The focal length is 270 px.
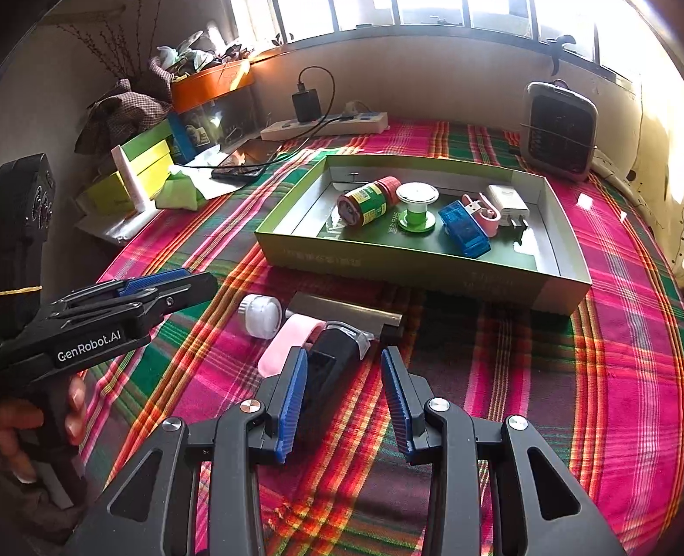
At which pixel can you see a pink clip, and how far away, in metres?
(484,212), 0.206 metres

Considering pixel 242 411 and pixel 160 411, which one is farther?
pixel 160 411

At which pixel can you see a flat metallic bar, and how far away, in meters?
(347, 310), 0.164 meters

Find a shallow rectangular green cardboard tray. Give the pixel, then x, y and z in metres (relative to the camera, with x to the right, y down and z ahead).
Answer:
[430,265], at (0.054, -0.008, 0.157)

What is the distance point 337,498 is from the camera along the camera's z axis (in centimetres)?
9.8

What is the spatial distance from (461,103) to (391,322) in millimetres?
507

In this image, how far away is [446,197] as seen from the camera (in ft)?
0.817

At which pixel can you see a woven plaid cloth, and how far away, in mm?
(538, 365), 124 mm

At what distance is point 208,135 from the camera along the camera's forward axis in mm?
525

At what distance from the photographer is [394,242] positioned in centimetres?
21.3

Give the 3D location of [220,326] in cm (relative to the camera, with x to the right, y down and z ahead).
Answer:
(-9.1, 3.6, 18.4)

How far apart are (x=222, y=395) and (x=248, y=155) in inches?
14.74

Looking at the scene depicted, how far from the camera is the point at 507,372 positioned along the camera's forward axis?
0.417ft

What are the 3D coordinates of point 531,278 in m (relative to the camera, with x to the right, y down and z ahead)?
(0.114, -0.001, 0.132)

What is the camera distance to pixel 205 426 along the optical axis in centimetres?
6.9

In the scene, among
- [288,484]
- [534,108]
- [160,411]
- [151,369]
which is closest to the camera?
[288,484]

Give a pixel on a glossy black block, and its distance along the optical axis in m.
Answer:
(335,356), 0.132 m

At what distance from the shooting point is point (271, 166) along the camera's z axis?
0.385m

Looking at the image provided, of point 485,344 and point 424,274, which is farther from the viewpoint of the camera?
point 424,274

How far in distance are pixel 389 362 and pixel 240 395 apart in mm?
98

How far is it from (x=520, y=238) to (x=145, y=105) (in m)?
0.673

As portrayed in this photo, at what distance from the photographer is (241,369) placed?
0.157 m

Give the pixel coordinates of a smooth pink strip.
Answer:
(288,343)
